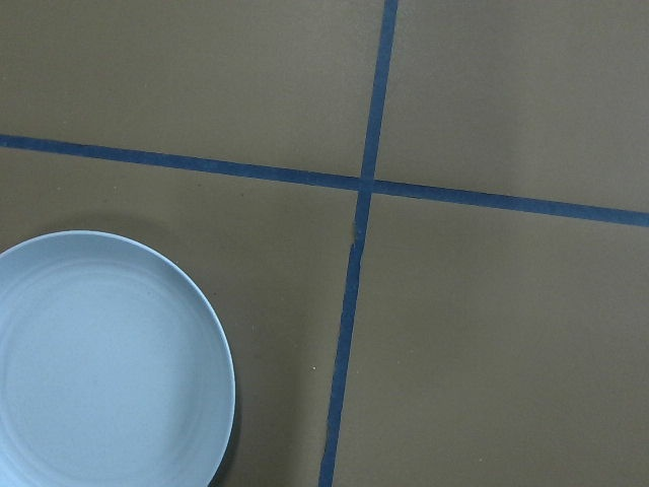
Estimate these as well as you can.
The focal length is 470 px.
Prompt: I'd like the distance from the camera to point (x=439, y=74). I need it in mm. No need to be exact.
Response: 355 millimetres

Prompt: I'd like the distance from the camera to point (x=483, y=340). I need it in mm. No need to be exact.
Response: 347 millimetres

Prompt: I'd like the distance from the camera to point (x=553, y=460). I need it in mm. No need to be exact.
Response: 342 millimetres

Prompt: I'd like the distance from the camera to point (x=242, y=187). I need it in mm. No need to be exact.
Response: 361 millimetres

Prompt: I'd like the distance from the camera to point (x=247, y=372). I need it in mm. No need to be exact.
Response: 357 millimetres

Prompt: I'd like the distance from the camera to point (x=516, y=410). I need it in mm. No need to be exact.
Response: 344 millimetres

